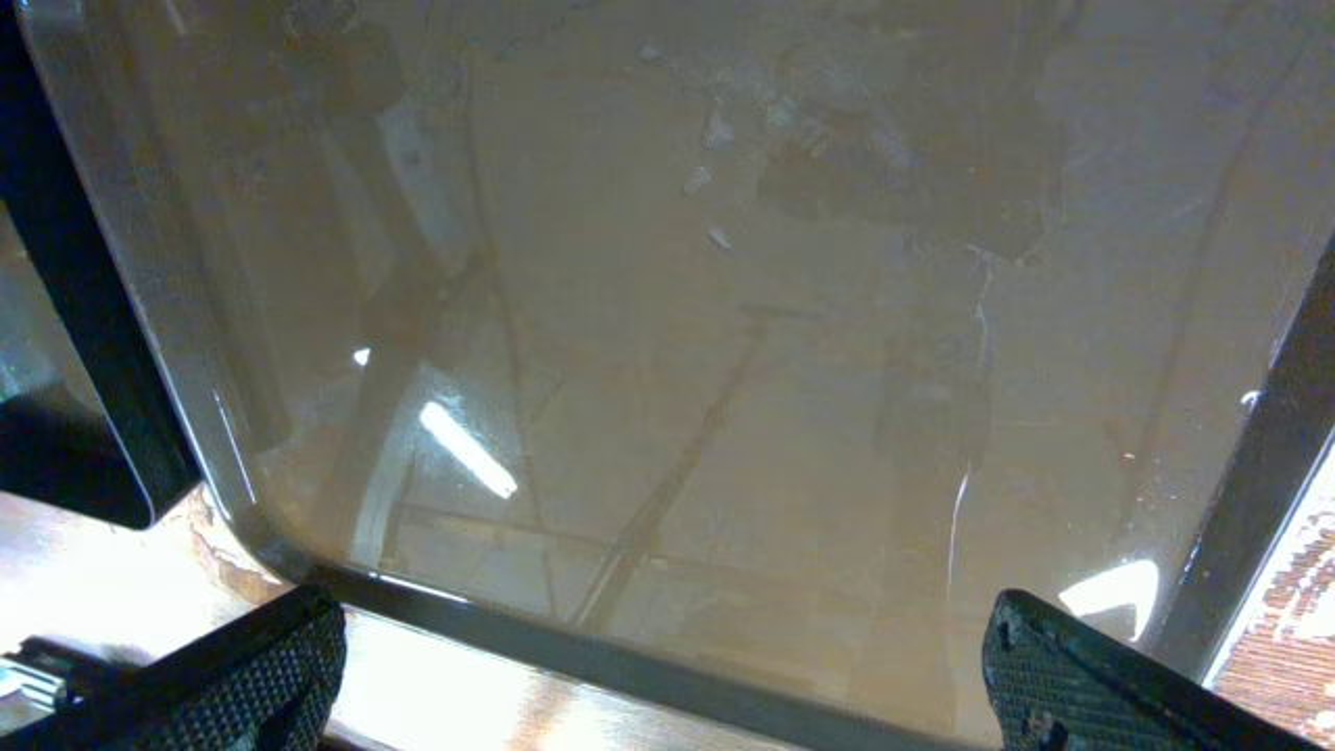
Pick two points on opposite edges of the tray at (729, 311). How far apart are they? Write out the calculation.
Real size ≈ 39.9 cm
Edges: (170, 372), (1265, 372)
Apparent size = 1265 - 170 = 1095 px
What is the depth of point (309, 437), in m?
0.312
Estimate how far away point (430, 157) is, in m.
0.226
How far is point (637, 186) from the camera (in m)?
0.204
